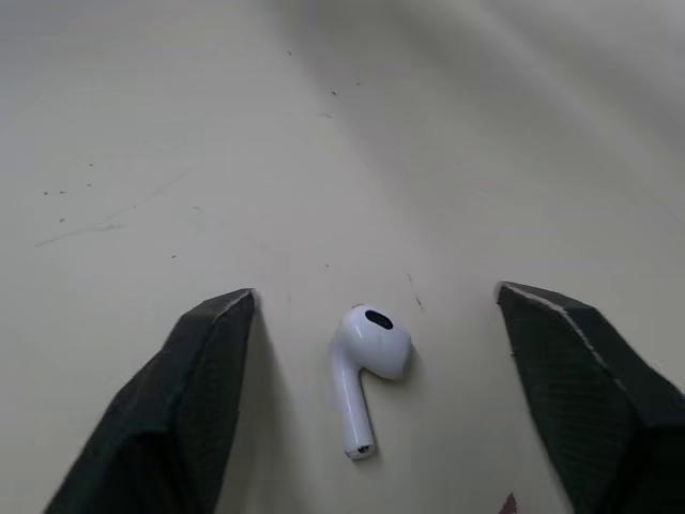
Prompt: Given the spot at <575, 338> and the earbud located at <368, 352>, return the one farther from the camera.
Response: the earbud located at <368, 352>

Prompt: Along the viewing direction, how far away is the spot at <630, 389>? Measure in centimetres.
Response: 6.1 cm

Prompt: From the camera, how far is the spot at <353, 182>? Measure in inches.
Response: 4.9 in

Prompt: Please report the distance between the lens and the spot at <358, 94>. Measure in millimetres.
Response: 144 mm

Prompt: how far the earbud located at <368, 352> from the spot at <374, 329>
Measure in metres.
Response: 0.006 m

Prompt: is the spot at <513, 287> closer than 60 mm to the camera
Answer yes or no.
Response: no

